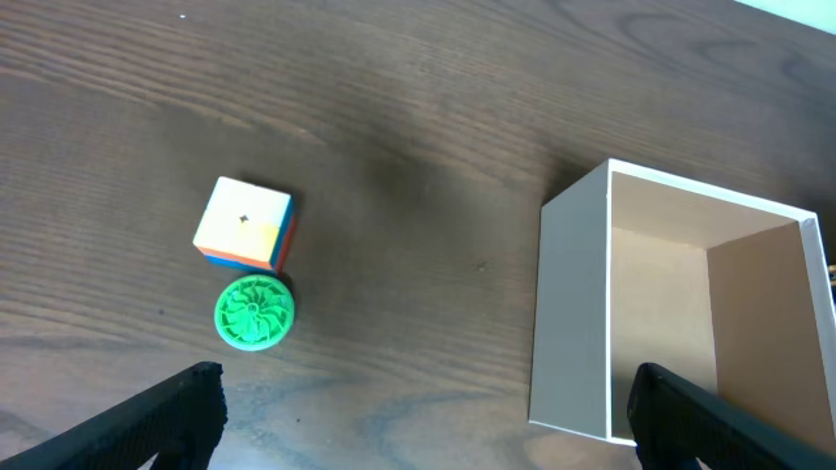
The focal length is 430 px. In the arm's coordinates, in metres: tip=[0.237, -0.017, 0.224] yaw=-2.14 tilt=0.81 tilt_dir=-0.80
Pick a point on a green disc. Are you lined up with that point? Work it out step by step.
Green disc: pixel (254, 307)
Where the gripper would land if it went straight down: (342, 380)
Gap right in the picture ≈ -0.065 m
Gap up in the picture ≈ 0.046 m
Picture right, in the arm's axes = (cos(yaw), sin(yaw)) = (cos(-2.14), sin(-2.14)) = (-0.539, -0.842)
Picture up, in the arm's axes = (-sin(yaw), cos(yaw)) = (0.842, -0.539)
Move = gap right * picture right + gap up * picture up = -0.065 * (-0.539, -0.842) + 0.046 * (0.842, -0.539) = (0.074, 0.030) m
Target = tip + move = (0.237, -0.017) + (0.074, 0.030) = (0.311, 0.013) m
Distance to move = sqrt(0.074^2 + 0.030^2) = 0.080 m
Lined up (within 0.02 m)? 0.080 >= 0.02, so no
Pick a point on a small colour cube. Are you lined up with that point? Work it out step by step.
Small colour cube: pixel (242, 236)
Where the gripper would land if it went straight down: (342, 380)
Gap right in the picture ≈ -0.075 m
Gap up in the picture ≈ 0.088 m
Picture right, in the arm's axes = (cos(yaw), sin(yaw)) = (cos(-2.14), sin(-2.14)) = (-0.539, -0.842)
Picture up, in the arm's axes = (-sin(yaw), cos(yaw)) = (0.842, -0.539)
Move = gap right * picture right + gap up * picture up = -0.075 * (-0.539, -0.842) + 0.088 * (0.842, -0.539) = (0.115, 0.016) m
Target = tip + move = (0.237, -0.017) + (0.115, 0.016) = (0.352, -0.001) m
Distance to move = sqrt(0.115^2 + 0.016^2) = 0.116 m
Lined up (within 0.02 m)? 0.116 >= 0.02, so no
